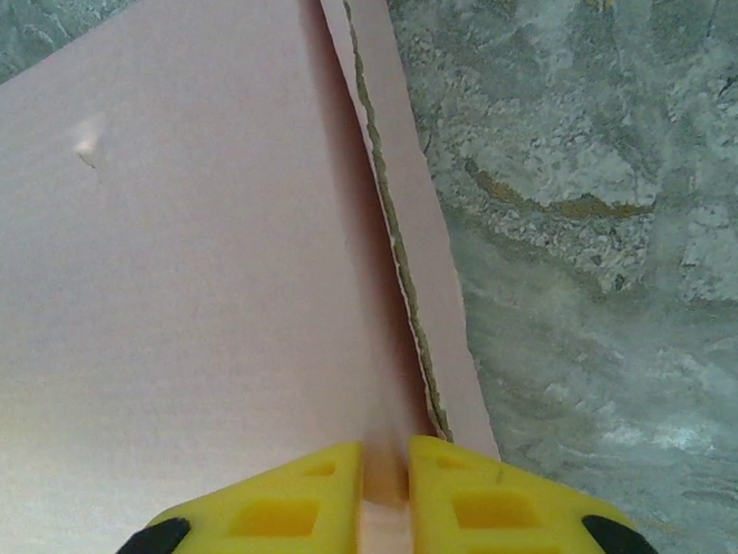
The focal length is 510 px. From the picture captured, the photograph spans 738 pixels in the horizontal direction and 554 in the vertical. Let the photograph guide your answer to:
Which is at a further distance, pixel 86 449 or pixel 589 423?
pixel 86 449

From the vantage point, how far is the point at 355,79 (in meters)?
0.093

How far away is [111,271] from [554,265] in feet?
0.360

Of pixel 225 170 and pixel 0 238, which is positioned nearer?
pixel 225 170

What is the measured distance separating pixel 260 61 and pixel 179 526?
0.080 metres

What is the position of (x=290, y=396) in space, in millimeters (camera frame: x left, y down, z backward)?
(16, 25, -104)

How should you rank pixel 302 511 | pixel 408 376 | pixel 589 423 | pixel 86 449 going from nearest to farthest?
pixel 302 511 → pixel 408 376 → pixel 589 423 → pixel 86 449

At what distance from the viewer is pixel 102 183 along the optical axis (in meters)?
0.127

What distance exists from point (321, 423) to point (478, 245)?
0.178 feet

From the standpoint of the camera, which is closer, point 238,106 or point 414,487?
point 414,487

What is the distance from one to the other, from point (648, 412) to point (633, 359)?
0.043 ft

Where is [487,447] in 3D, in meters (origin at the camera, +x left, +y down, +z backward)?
(-0.030, 0.043, -0.126)

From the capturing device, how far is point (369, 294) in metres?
0.092

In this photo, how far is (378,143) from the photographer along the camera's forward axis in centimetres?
9.6

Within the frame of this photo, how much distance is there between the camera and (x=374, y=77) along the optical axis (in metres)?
0.098

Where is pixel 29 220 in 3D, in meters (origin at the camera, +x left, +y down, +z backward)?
(0.099, -0.016, -0.148)

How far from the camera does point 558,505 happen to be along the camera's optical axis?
0.217 ft

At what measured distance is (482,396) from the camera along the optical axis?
129 millimetres

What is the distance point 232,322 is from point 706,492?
0.112m

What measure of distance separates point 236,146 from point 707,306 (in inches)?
4.01

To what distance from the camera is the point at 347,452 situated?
8.4cm

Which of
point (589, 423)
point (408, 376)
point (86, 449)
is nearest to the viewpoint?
point (408, 376)

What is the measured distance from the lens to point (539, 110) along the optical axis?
0.348 ft
